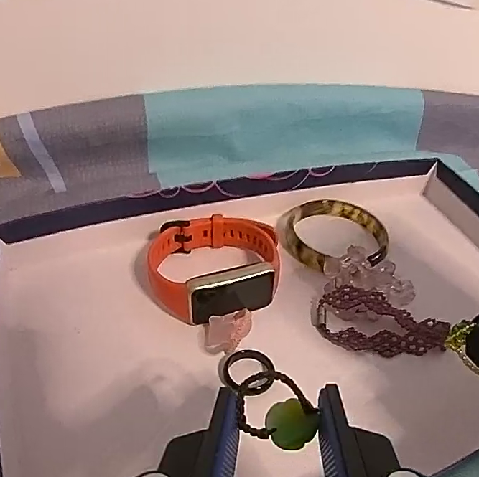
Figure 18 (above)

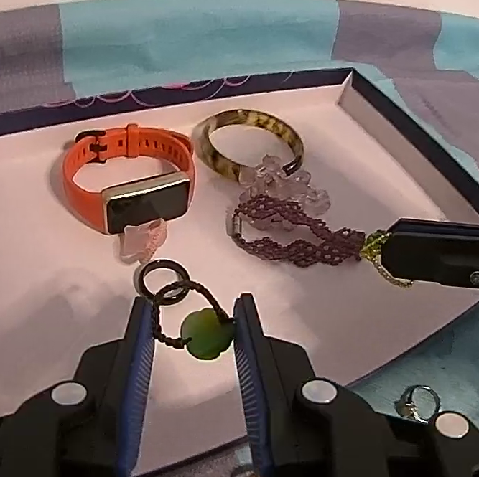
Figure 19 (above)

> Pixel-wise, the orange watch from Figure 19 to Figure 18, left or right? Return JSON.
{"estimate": "right"}
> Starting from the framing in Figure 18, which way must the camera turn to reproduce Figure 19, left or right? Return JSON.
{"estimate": "right"}
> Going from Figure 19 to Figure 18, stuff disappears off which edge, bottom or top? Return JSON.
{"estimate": "bottom"}
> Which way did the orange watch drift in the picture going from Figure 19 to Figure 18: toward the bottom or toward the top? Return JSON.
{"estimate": "toward the bottom"}
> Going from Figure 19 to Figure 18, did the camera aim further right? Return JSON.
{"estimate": "no"}
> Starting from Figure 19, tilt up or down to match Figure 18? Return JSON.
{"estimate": "up"}
